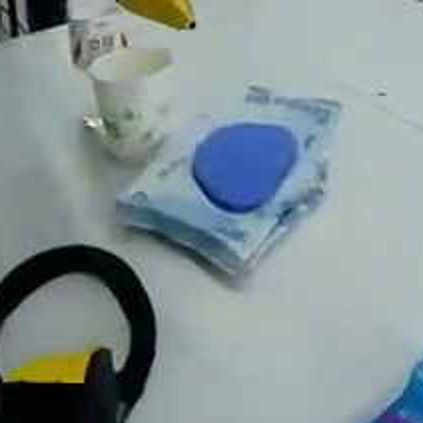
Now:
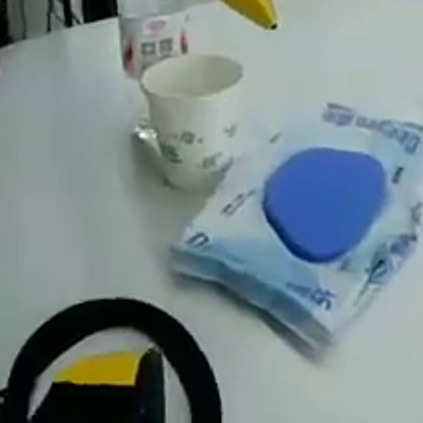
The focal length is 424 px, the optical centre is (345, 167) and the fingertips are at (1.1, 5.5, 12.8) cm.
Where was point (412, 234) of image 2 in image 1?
[318, 188]
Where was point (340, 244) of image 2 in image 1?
[256, 197]
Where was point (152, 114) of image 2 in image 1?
[98, 100]
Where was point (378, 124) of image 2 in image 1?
[292, 102]
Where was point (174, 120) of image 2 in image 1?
[116, 101]
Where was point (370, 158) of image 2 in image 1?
[284, 129]
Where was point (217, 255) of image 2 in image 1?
[153, 207]
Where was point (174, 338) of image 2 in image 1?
[119, 277]
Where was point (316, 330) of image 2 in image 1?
[232, 261]
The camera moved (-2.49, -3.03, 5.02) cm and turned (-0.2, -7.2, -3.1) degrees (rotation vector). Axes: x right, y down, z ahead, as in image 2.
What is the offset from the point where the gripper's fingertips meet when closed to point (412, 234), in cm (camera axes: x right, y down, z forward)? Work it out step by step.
In image 1: (318, 188)
Lens distortion: small
With the camera's turn undone = (318, 188) rotated by (0.2, 7.2, 3.1) degrees = (370, 186)
Parallax in y = 186 − 234 = -48 px
Pixels from centre = 186 − 167 = 19 px
Depth = (focal length × move down − pixels from centre × move ahead) / parallax = (424 × (-3.03) − 19 × 5.02) / (-48) = (-1284.72 − 95.38) / (-48) = -1380.1 / (-48) = 28.8 cm
Right of the camera = (x − centre x) × depth / focal length = (412 − 345) × 28.8 / 424 = 4.6 cm
Down from the camera = (y − centre y) × depth / focal length = (234 − 167) × 28.8 / 424 = 4.6 cm
From the fingertips = (right, down, depth) − fingertips = (4.6, 4.6, 28.8) − (1.1, 5.5, 12.8) = (3.5, -0.9, 16.0) cm
Between the fingers? no
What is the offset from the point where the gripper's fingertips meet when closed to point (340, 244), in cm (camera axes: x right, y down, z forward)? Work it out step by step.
In image 1: (256, 197)
Lens distortion: small
With the camera's turn undone = (256, 197) rotated by (0.2, 7.2, 3.1) degrees = (309, 192)
Parallax in y = 192 − 244 = -52 px
Pixels from centre = 192 − 167 = 25 px
Depth = (focal length × move down − pixels from centre × move ahead) / parallax = (424 × (-3.03) − 25 × 5.02) / (-52) = (-1284.72 − 125.5) / (-52) = -1410.22 / (-52) = 27.1 cm
Right of the camera = (x − centre x) × depth / focal length = (340 − 345) × 27.1 / 424 = -0.3 cm
Down from the camera = (y − centre y) × depth / focal length = (244 − 167) × 27.1 / 424 = 4.9 cm
From the fingertips = (right, down, depth) − fingertips = (-0.3, 4.9, 27.1) − (1.1, 5.5, 12.8) = (-1.4, -0.6, 14.3) cm
Between the fingers? no
